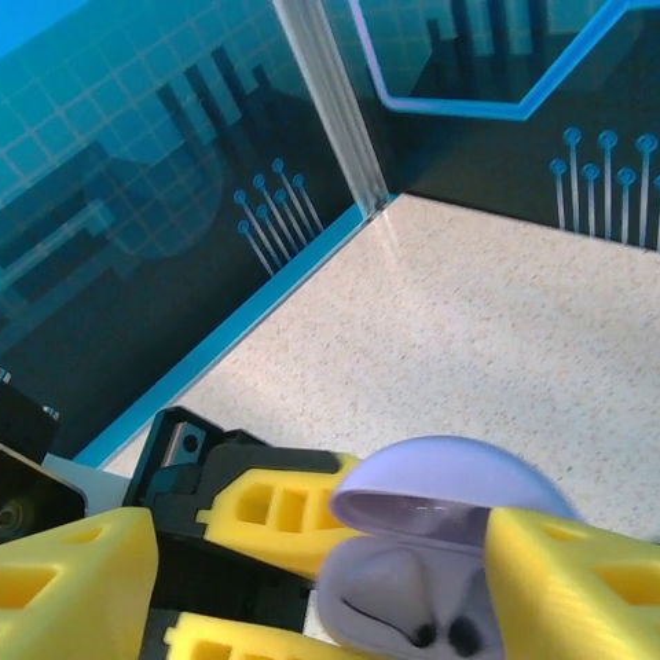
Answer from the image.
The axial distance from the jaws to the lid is 0.6 centimetres.
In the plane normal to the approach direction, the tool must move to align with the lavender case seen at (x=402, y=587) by 1.6 centimetres to the right and 1.5 centimetres down.
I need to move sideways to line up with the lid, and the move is 2.0 centimetres to the right.
